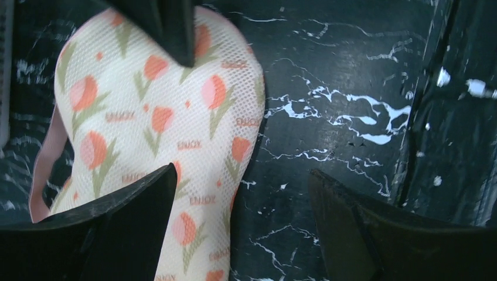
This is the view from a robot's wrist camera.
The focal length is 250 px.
approach-axis distance from the jaw tips to the pink strap @ column 55, row 139 - 9 centimetres
required lateral move for the pink strap @ column 55, row 139 - left
